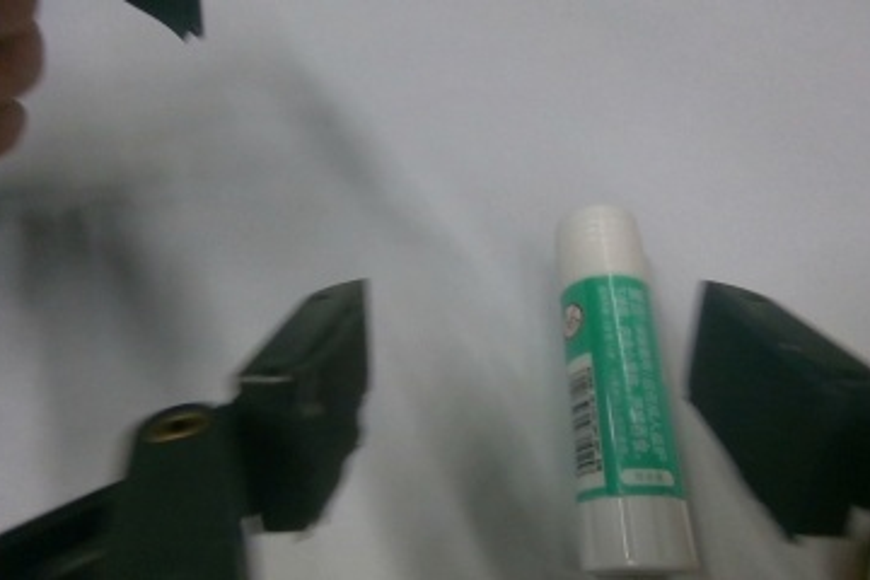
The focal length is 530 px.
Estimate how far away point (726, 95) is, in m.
0.22
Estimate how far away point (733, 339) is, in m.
0.09
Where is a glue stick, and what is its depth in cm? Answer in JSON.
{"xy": [619, 409], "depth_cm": 12.4}
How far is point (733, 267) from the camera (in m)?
0.17
